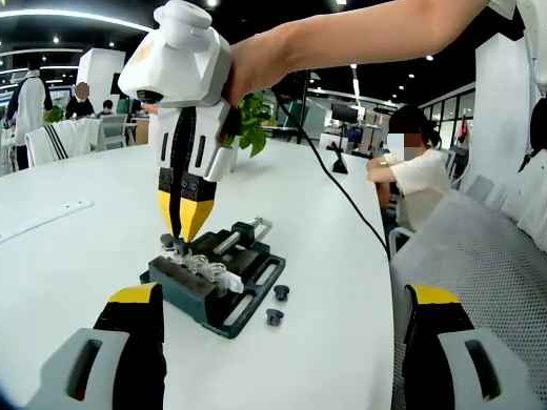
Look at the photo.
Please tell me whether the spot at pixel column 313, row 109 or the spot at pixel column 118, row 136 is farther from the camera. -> the spot at pixel column 313, row 109
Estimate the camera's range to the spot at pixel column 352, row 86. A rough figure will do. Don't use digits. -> five hundred seventeen centimetres
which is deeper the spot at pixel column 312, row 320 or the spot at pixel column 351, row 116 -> the spot at pixel column 351, row 116
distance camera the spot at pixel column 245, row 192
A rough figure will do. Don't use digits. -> fifty-eight centimetres
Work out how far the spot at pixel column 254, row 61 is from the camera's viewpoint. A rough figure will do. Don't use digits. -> seventeen centimetres
